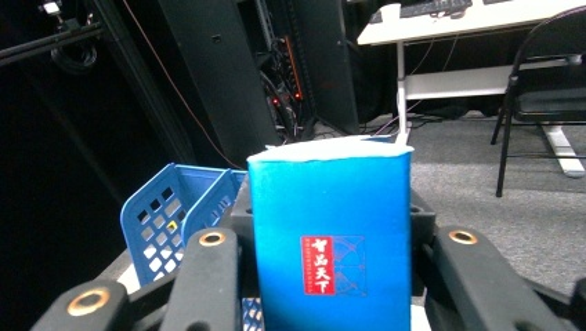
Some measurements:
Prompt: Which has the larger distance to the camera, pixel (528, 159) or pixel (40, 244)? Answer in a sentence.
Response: For pixel (528, 159) versus pixel (40, 244), the deeper object is pixel (528, 159).

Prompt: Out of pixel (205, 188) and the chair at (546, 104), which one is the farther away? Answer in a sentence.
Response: Ranking pixel (205, 188) and the chair at (546, 104) by depth, the farther comes out as the chair at (546, 104).

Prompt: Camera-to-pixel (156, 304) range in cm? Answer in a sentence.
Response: Measured from the camera, pixel (156, 304) is 6.7 centimetres away.

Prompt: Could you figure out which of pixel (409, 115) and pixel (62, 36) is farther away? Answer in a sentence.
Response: Of pixel (409, 115) and pixel (62, 36), the one sitting further away is pixel (409, 115).

